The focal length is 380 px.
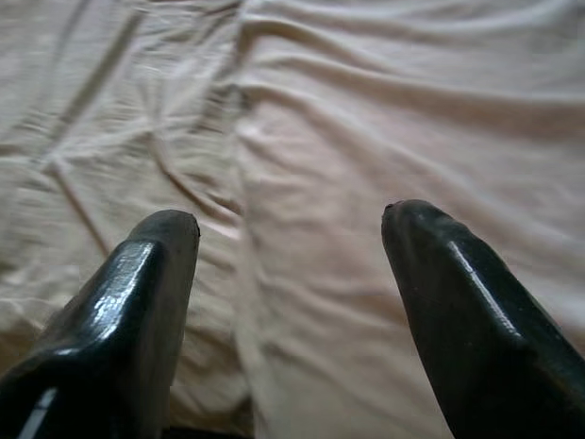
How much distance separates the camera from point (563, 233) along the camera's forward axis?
8.88 inches

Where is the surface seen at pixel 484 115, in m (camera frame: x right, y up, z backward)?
(0.146, 0.079, -0.287)

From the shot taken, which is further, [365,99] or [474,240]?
[365,99]

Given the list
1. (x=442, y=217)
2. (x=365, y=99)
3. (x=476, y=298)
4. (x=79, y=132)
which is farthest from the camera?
(x=79, y=132)

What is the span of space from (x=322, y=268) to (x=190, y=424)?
0.24 m

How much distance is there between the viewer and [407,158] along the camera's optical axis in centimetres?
28.3

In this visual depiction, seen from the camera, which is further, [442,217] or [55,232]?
[55,232]

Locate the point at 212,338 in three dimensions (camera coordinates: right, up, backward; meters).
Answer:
(-0.075, -0.112, -0.355)

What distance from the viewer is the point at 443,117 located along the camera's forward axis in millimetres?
296

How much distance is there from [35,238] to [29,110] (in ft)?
0.94

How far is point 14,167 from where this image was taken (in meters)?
0.54

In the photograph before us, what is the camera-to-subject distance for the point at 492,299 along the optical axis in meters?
0.06

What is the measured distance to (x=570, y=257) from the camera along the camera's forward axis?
21.7 centimetres

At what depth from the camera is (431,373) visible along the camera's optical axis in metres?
0.08

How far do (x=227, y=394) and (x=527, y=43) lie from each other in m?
0.41

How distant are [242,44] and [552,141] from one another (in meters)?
0.39

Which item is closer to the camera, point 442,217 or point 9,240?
point 442,217

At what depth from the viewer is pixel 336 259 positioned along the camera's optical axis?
254 millimetres

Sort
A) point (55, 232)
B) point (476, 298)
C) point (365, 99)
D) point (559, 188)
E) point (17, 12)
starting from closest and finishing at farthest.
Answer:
point (476, 298)
point (559, 188)
point (365, 99)
point (55, 232)
point (17, 12)

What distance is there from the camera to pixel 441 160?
0.902 ft

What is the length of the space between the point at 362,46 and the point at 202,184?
9.40 inches

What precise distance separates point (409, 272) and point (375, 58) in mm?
326

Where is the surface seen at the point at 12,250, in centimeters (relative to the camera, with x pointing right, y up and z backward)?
(-34.0, -3.8, -45.3)
